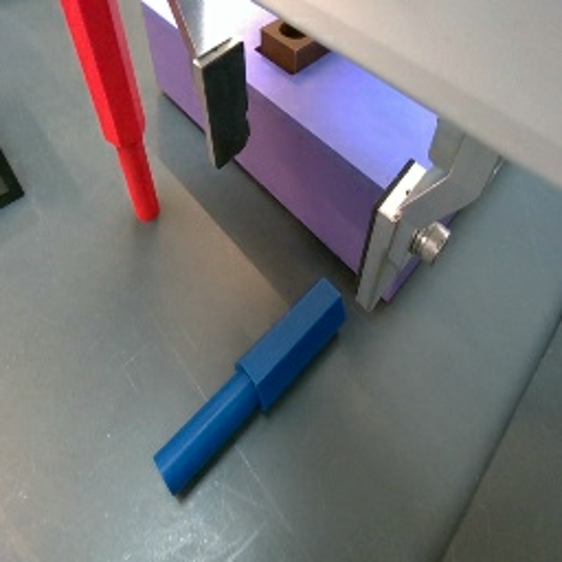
Given pixel (161, 402) and pixel (130, 203), return the one farther from the camera.
pixel (130, 203)
Tell me the distance from the viewpoint to pixel (91, 477). Give it in mm.
146 mm
Estimate the distance between the camera and pixel (323, 246). Give it in mm.
210 mm
Give the depth of pixel (448, 145) relative to the camera. Give it in mm.
92 mm
Is pixel (255, 128) more distant from the camera than 300 mm?
no
Pixel (442, 295) — depth? Give it in mm.
195 mm
Pixel (161, 402) is how far from pixel (448, 145)? Give it in mm.
142 mm
Between pixel (323, 246) and pixel (130, 203), what's the distance? Give it in mm.
128 mm
